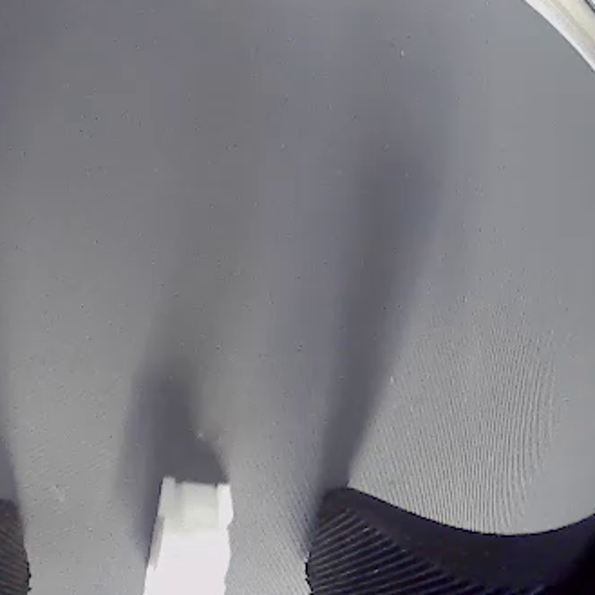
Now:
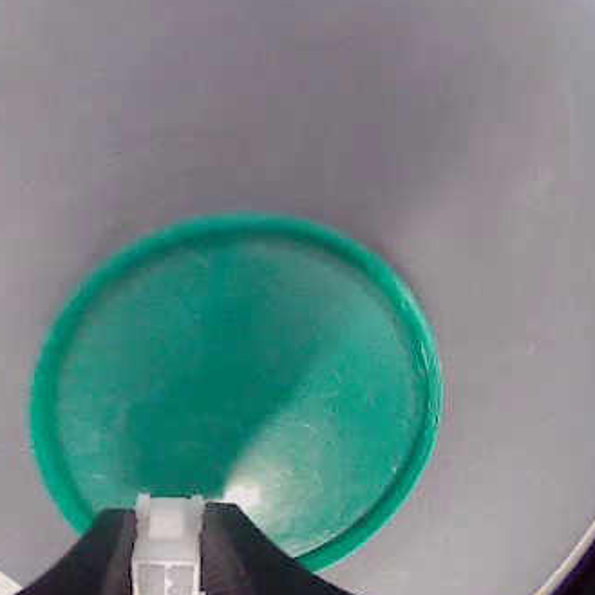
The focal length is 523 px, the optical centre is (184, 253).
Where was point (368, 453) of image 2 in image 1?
out of view
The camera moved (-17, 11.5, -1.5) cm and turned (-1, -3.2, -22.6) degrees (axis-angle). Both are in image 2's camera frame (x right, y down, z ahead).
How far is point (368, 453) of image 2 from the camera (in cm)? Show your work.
Same point in image 1: out of view, so can't triangulate
Depth by eye ≈ 9.8 cm
